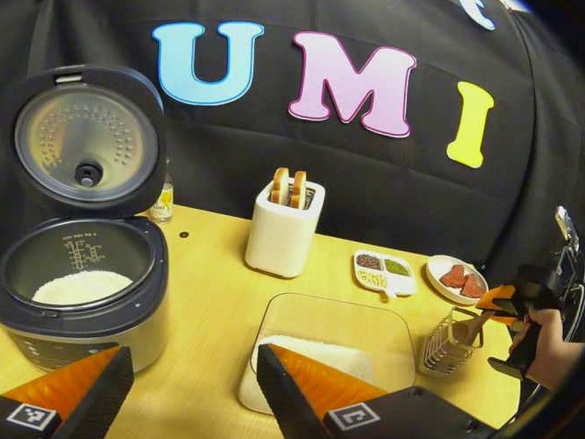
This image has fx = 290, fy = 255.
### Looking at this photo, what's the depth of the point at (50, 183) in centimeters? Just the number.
29

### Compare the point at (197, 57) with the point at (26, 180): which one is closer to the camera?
point at (26, 180)

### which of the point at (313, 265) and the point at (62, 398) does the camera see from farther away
point at (313, 265)

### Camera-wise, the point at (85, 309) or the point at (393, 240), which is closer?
point at (85, 309)

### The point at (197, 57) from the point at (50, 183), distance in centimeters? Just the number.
60

